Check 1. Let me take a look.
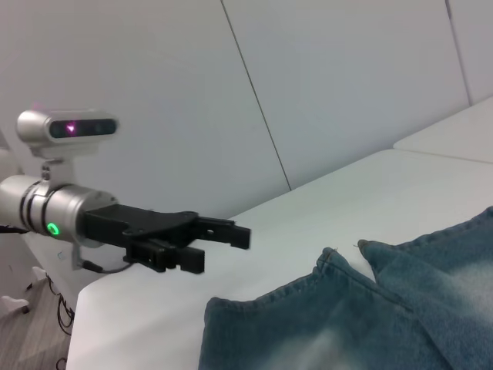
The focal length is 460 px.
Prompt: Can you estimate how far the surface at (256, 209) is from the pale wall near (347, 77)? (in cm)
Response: 28.9 centimetres or so.

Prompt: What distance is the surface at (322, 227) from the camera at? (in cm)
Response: The depth is 64.3 centimetres.

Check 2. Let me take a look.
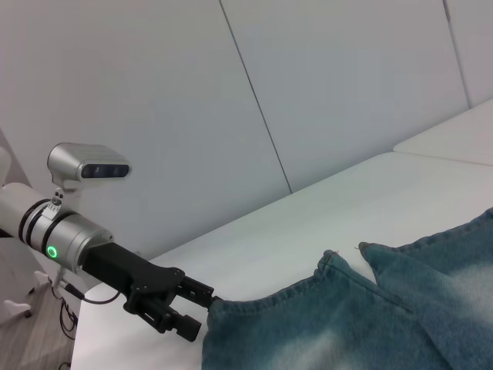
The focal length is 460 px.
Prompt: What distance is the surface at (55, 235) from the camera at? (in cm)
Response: I'd say 50.3 centimetres.

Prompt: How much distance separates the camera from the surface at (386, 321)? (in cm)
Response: It's 39.3 centimetres away.

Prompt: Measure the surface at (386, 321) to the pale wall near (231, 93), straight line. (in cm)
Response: 51.8 centimetres

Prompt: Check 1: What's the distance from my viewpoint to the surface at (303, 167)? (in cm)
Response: I'd say 86.3 centimetres.

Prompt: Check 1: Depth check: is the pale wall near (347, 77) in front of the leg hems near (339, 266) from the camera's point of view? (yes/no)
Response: no

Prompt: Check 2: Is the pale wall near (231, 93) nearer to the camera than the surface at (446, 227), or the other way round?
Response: The surface at (446, 227), by the look of it.

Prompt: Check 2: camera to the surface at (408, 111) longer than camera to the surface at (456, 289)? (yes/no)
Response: yes

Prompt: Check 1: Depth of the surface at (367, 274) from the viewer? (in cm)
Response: 48.2 centimetres.

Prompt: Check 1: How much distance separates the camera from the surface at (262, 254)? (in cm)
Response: It's about 63.4 centimetres away.

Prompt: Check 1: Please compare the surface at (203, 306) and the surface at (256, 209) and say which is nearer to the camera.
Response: Should be the surface at (203, 306).

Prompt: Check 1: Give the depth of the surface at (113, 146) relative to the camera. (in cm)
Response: 77.3 centimetres, roughly.

